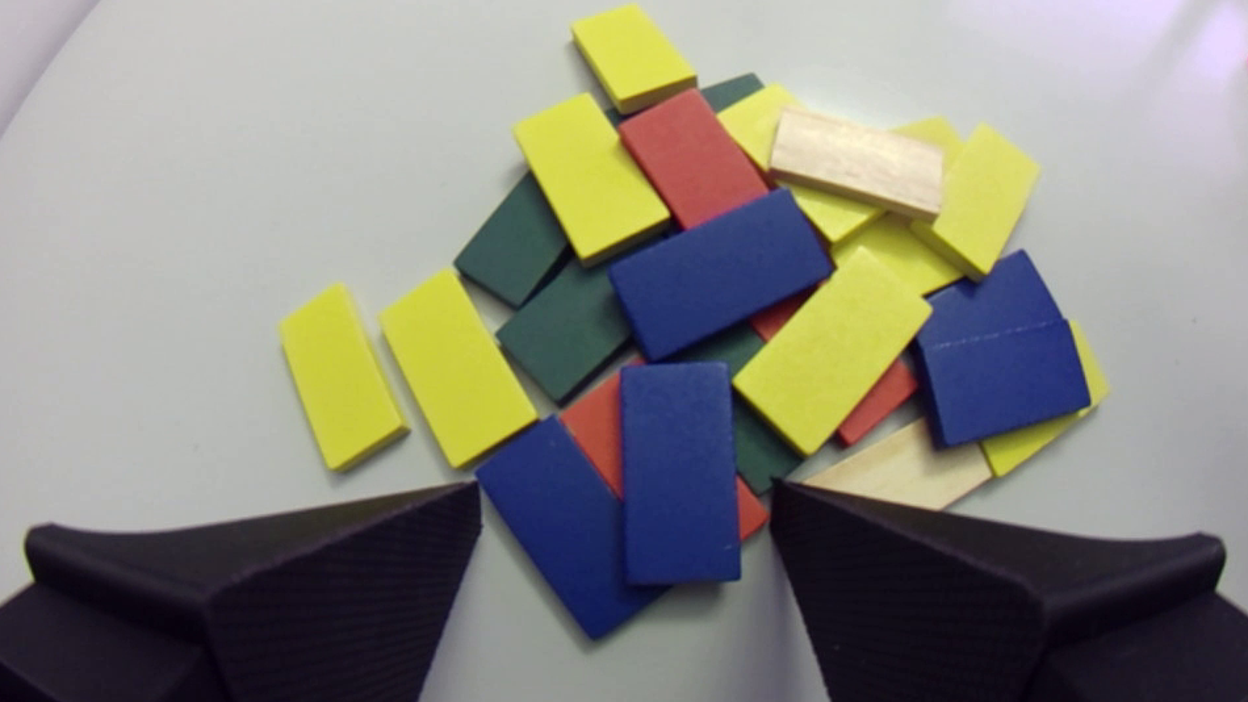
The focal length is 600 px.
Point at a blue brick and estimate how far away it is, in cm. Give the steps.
Position in the image: (678, 469)
Edges: (673, 365), (684, 583)
Size in pixels = sqrt((684 - 673)^2 + (583 - 365)^2) = 218 px
Actual size: about 4.2 cm
Depth = focal length * actual size / size in pixels = 600 * 4.2 / 218 = 11.6 cm
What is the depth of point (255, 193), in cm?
15.5
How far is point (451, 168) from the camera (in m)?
0.148
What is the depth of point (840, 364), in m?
0.112
